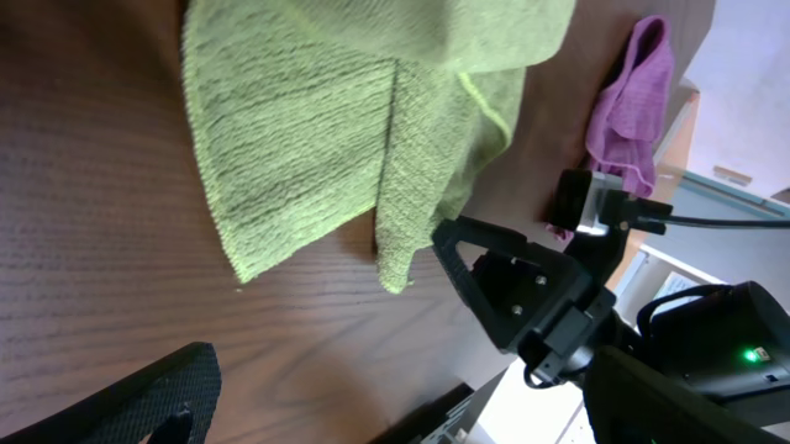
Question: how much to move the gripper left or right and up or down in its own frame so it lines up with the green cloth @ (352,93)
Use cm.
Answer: Left by 2.0 cm; up by 4.6 cm.

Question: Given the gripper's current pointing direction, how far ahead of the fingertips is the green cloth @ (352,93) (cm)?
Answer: About 11.4 cm.

